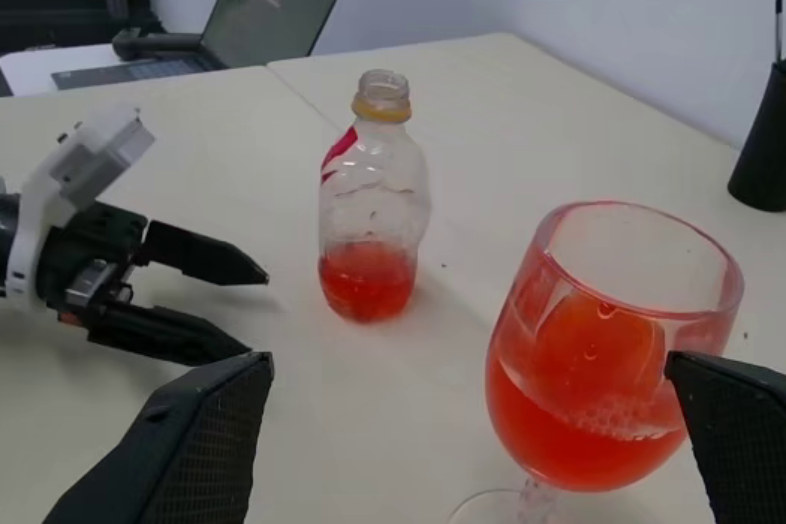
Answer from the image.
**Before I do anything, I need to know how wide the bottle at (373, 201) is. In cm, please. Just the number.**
6.2

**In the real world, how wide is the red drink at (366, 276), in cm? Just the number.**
5.7

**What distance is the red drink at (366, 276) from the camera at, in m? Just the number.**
0.347

